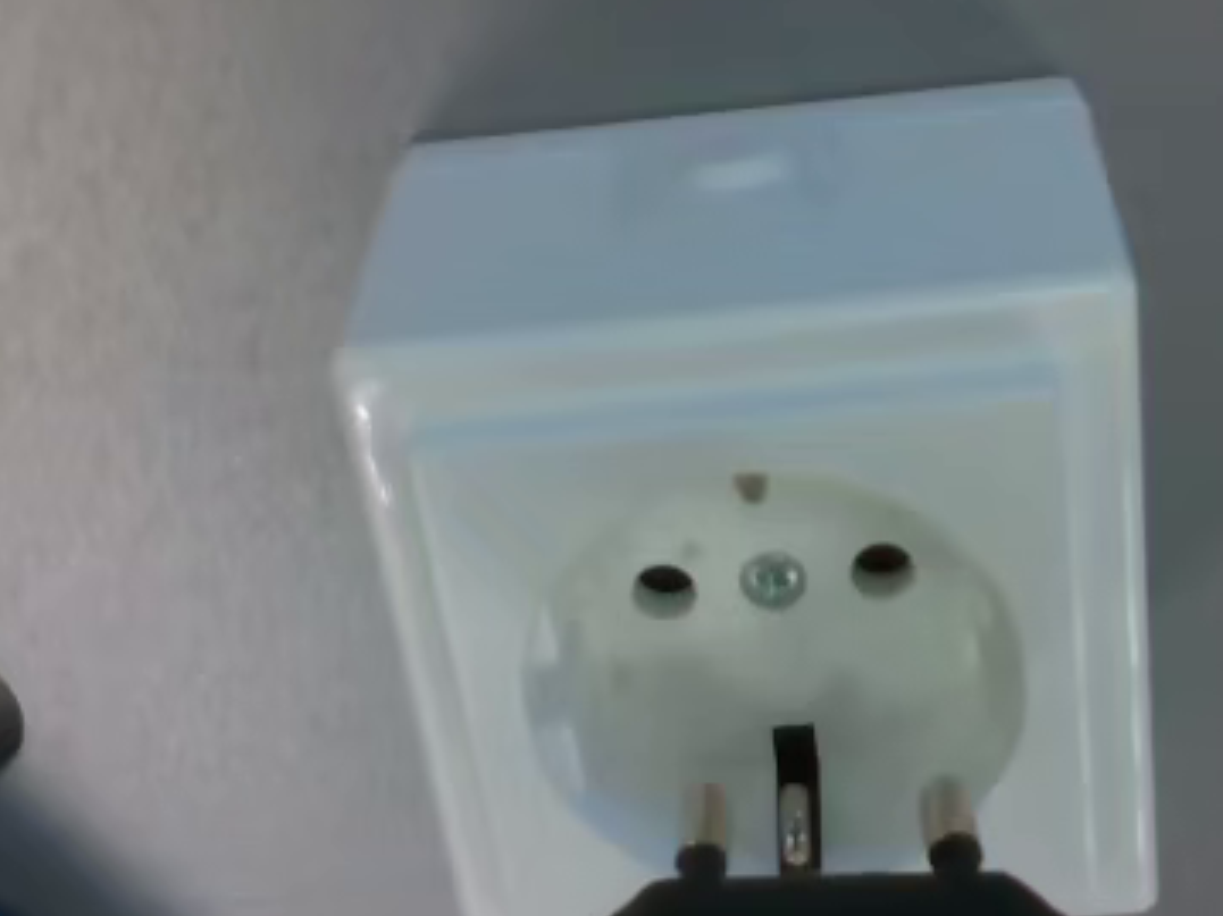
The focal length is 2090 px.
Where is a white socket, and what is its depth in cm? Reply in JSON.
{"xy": [723, 355], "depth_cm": 15.6}
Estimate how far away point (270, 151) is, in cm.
19.5
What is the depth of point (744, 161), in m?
0.181
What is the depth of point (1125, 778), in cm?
17.1
